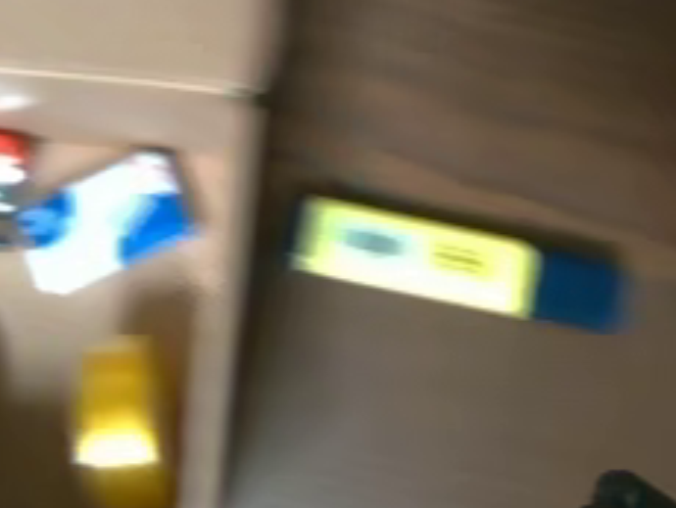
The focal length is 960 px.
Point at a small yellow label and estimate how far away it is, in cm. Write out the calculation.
Location: (371, 248)
Edge pixels: (300, 231), (532, 281)
Apparent size = sqrt((532 - 300)^2 + (281 - 231)^2) = 237 px
True size ≈ 8.0 cm
Distance from the camera = focal length * true size / apparent size = 960 * 8.0 / 237 = 32.4 cm
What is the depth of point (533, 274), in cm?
31.9
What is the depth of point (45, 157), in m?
0.333
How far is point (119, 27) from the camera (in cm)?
24.3
